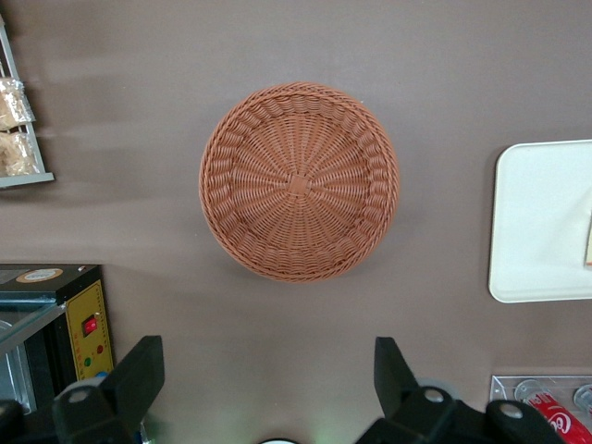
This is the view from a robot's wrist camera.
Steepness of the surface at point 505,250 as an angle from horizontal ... 0 degrees
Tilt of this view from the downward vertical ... 13 degrees
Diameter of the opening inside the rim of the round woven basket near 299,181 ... 275 mm
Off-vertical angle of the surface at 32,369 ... 84 degrees
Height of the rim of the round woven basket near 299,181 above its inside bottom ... 47 mm
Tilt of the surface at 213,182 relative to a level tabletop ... 56 degrees
